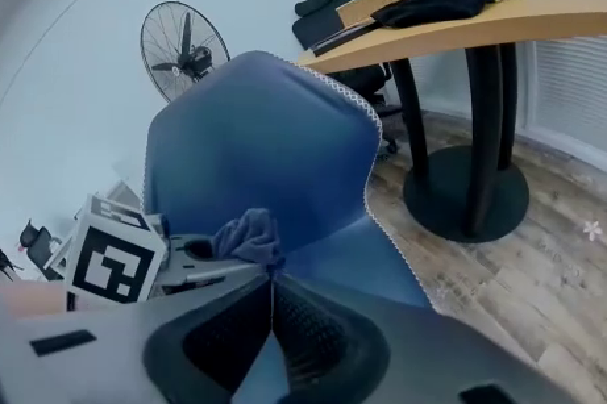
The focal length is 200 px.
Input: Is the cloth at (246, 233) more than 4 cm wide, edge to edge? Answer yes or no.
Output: Yes
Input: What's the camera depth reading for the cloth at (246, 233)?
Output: 21.3 cm
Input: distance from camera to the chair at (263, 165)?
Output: 33.0 cm
